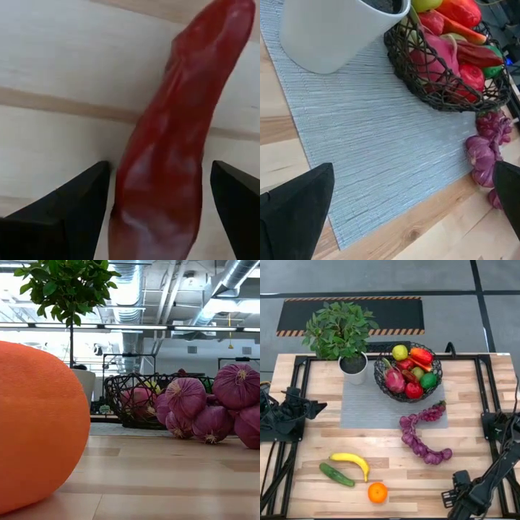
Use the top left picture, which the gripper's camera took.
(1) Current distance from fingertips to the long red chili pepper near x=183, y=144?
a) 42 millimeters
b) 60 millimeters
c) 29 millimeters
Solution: c
